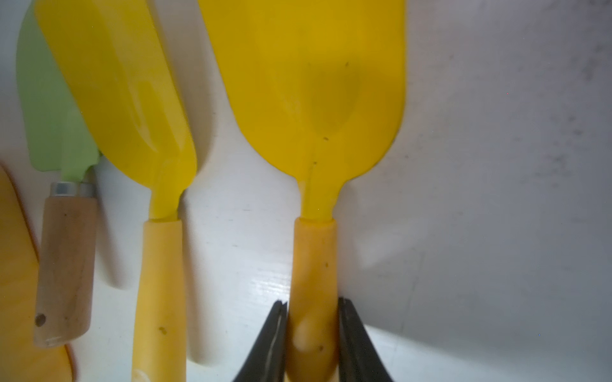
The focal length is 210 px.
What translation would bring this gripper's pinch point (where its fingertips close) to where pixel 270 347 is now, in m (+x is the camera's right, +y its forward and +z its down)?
(-0.012, -0.027, -0.004)

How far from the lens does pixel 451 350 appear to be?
0.088 meters

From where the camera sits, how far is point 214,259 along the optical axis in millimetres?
118

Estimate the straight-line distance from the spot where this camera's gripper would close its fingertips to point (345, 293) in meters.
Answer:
0.019

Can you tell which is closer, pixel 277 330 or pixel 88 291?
pixel 277 330

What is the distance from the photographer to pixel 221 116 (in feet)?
0.332

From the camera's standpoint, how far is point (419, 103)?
7.8cm

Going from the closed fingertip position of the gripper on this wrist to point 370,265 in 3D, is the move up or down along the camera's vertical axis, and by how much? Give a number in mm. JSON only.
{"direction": "up", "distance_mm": 20}

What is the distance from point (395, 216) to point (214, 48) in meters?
0.092

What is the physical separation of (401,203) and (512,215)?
0.036 metres

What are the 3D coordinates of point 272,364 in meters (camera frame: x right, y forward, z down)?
(-0.010, 0.065, 0.049)

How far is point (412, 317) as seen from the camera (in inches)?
3.59

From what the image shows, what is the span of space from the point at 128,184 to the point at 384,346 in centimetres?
16.1

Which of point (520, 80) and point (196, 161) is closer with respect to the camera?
point (520, 80)

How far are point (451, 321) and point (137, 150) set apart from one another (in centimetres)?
16.2

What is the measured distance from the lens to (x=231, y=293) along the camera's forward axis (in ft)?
0.389

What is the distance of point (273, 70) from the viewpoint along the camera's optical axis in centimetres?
8.0

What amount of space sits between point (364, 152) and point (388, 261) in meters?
0.044

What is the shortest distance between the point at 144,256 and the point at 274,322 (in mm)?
76

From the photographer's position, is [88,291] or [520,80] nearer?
[520,80]

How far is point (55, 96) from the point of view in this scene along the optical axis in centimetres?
12.6

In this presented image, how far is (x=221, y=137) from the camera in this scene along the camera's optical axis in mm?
103

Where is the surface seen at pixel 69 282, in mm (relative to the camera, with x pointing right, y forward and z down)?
(-136, 123, 49)

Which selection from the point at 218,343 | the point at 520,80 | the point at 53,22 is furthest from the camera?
the point at 218,343

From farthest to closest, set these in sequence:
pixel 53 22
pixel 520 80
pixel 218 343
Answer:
pixel 218 343
pixel 53 22
pixel 520 80

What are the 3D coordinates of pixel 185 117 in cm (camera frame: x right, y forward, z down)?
(-5.6, 9.9, -3.2)

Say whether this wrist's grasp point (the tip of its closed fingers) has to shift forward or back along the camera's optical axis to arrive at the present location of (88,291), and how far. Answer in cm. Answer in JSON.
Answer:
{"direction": "forward", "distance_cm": 3.5}
